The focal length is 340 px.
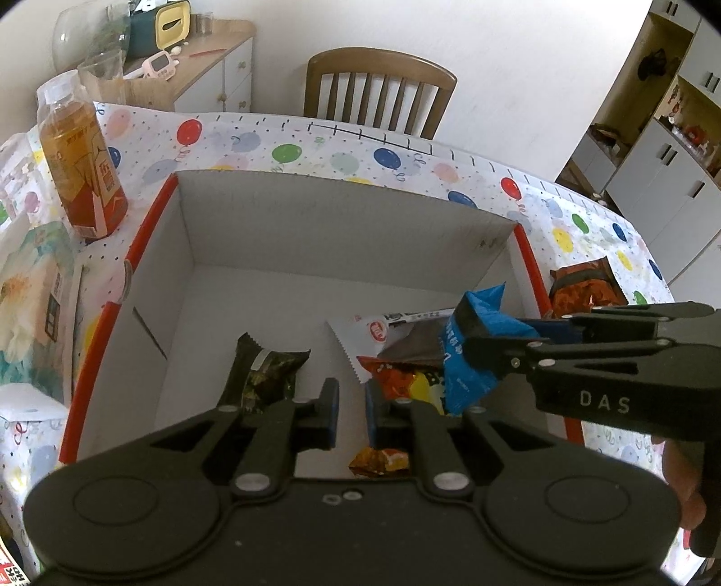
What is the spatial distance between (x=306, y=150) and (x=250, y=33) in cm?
71.2

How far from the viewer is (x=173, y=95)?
420 mm

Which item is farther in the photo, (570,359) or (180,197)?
(180,197)

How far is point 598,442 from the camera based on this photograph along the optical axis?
0.858 ft

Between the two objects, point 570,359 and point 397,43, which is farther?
point 397,43

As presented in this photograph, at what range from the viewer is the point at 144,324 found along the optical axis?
0.610 feet

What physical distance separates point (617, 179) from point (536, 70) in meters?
1.723

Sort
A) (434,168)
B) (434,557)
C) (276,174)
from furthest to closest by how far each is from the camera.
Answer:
1. (434,168)
2. (276,174)
3. (434,557)

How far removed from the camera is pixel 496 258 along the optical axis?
27.2cm

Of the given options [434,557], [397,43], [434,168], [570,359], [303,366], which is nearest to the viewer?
[434,557]

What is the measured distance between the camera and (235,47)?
0.622 m

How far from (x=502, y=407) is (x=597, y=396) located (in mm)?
130

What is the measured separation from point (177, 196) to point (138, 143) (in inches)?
10.23

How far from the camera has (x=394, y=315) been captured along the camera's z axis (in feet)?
0.897

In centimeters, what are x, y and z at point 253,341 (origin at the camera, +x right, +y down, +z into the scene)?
(-7.3, 2.5, 23.8)

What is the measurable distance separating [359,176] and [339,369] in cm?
25.4

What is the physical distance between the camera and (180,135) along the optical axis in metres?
0.377

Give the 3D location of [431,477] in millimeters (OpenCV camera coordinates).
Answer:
(16, 35, 62)

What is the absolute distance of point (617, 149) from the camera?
5.847ft

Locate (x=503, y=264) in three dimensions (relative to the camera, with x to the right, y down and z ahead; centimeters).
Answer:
(12.3, -3.5, 25.7)

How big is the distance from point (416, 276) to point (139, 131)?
1.375 feet

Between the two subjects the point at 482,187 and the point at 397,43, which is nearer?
the point at 482,187

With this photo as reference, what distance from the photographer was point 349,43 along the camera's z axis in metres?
0.793
